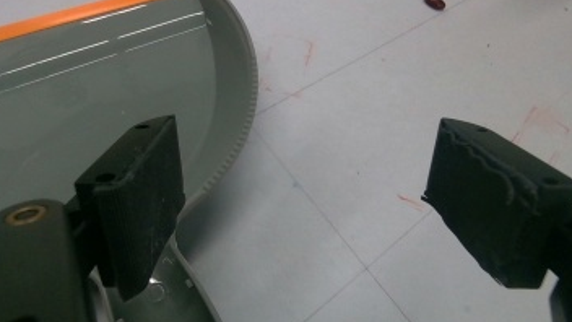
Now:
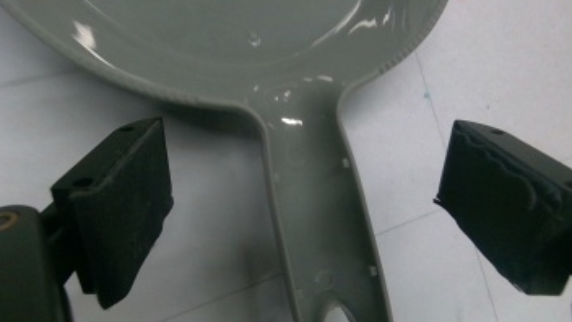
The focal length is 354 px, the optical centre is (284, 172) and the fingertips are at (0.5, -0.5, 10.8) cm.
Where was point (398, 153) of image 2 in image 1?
[285, 246]
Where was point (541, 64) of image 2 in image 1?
[393, 119]
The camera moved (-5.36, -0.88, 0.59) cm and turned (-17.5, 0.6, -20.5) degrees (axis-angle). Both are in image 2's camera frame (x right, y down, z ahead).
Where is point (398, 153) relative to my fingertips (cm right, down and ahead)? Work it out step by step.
In image 1: (285, 246)
Lens distortion: small
Corrected for the turn = (285, 246) rotated by (17.5, -0.6, 20.5) degrees = (275, 134)
Shift in x = 275 − 398 = -123 px
Pixels from centre = 275 − 284 = -9 px
Depth = (focal length × move right − pixels from centre × move ahead) / shift = (354 × (-5.36) − (-9) × 0.59) / (-123) = (-1897.44 − (-5.31)) / (-123) = -1892.13 / (-123) = 15.4 cm
Right of the camera = (x − centre x) × depth / focal length = (398 − 284) × 15.4 / 354 = 5.0 cm
Down from the camera = (y − centre y) × depth / focal length = (153 − 172) × 15.4 / 354 = -0.8 cm
Offset = (right, down, depth) − fingertips = (5.0, -0.8, 15.4) − (0.5, -0.5, 10.8) = (4.5, -0.3, 4.6) cm
Between the fingers? no
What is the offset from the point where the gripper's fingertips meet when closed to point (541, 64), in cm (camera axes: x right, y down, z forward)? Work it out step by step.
In image 1: (393, 119)
Lens distortion: small
Corrected for the turn = (393, 119) rotated by (17.5, -0.6, 20.5) degrees = (430, 49)
Shift in x = 430 − 541 = -111 px
Pixels from centre = 430 − 284 = 146 px
Depth = (focal length × move right − pixels from centre × move ahead) / shift = (354 × (-5.36) − 146 × 0.59) / (-111) = (-1897.44 − 86.14) / (-111) = -1983.58 / (-111) = 17.9 cm
Right of the camera ≈ 13.2 cm
Down from the camera ≈ -5.6 cm
Offset = (right, down, depth) − fingertips = (13.2, -5.6, 17.9) − (0.5, -0.5, 10.8) = (12.7, -5.1, 7.1) cm
Between the fingers? no
